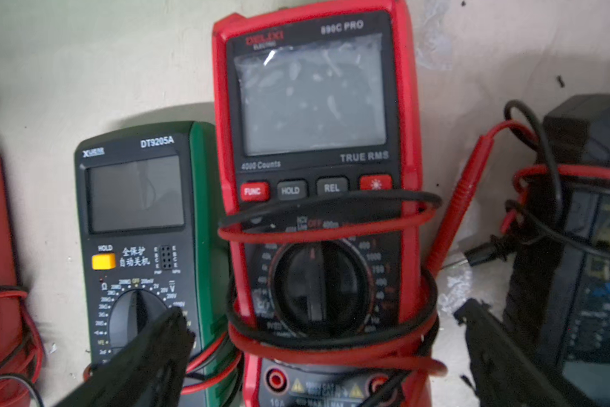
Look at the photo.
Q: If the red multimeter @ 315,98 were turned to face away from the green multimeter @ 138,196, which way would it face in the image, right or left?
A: right
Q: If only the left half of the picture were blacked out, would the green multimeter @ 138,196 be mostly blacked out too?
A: yes
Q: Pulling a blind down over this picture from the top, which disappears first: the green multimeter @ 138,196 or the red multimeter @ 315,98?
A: the red multimeter
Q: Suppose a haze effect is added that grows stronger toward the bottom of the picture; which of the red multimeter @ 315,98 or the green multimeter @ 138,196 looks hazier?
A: the green multimeter
